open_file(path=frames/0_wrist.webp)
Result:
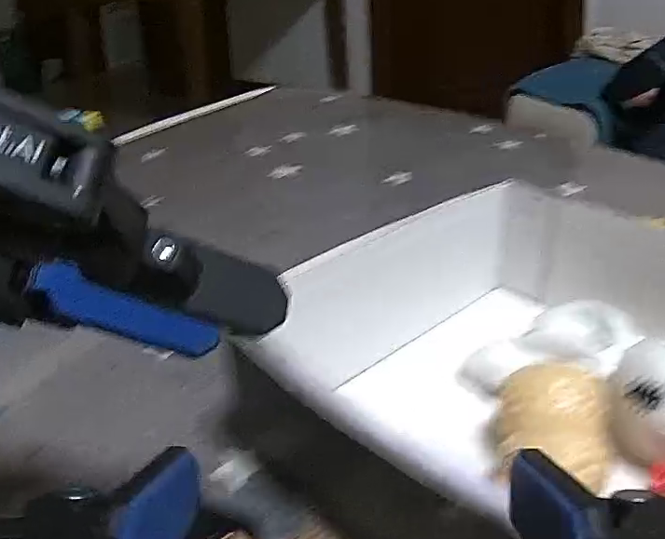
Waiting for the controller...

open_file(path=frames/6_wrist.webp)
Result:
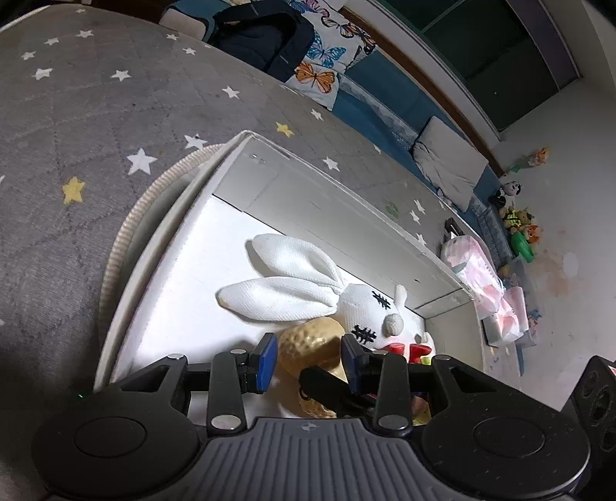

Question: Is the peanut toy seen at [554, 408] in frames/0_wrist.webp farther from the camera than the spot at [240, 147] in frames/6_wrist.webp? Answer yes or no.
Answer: yes

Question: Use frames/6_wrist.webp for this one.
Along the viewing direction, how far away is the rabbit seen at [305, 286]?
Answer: approx. 17.5 cm

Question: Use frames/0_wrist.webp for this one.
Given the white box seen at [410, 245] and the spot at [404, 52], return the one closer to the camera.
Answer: the white box seen at [410, 245]

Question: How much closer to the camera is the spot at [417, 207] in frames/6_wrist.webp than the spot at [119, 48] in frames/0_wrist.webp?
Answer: 361.5 cm

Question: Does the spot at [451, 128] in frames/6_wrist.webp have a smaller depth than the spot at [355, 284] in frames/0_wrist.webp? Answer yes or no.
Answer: no

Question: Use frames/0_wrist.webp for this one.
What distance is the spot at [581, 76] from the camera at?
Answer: approx. 132.5 cm

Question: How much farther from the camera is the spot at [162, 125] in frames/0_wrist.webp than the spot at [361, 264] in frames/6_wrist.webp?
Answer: 49.8 cm

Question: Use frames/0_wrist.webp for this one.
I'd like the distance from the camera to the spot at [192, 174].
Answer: approx. 60.8 cm

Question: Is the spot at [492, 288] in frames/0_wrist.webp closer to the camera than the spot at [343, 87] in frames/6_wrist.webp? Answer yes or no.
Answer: yes

